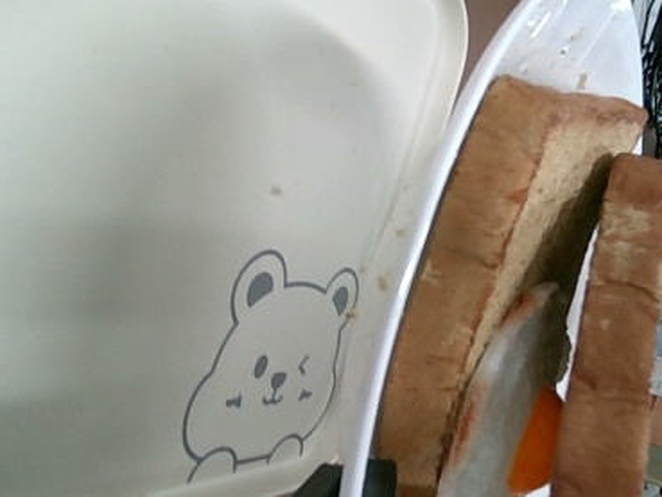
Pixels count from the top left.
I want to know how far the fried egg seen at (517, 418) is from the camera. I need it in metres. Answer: around 0.195 metres
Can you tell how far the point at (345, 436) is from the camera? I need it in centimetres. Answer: around 13.9 centimetres
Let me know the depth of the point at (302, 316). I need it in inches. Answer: around 12.9 inches
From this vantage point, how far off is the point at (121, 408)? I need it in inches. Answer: around 9.7 inches
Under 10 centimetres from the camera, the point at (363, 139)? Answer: no
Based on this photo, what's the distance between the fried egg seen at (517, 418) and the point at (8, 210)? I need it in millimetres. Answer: around 151 millimetres
